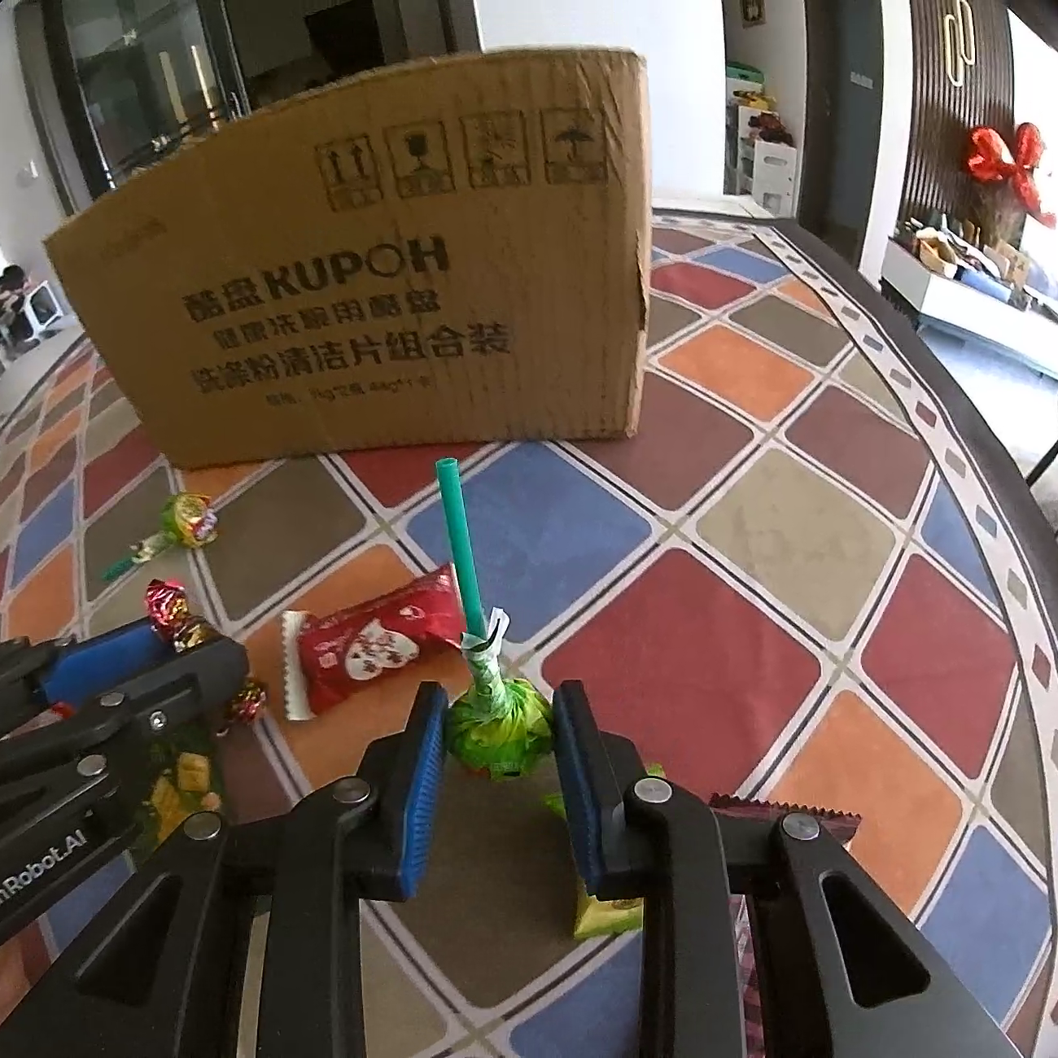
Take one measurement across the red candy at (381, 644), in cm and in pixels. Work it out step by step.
Physical size ≈ 2.1 cm
Opposite edges: (366, 602), (392, 672)
Size in the image = √((392 − 366)² + (672 − 602)²) = 75 px
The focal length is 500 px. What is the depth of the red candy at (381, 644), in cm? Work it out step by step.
Depth = focal length × physical size / size in the image = 500 × 2.1 / 75 = 14.0 cm
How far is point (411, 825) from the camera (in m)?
0.07
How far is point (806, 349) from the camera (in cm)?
23.0
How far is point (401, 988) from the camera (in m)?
0.09
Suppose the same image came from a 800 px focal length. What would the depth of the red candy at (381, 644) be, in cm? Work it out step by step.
Depth = focal length × physical size / size in the image = 800 × 2.1 / 75 = 22.4 cm
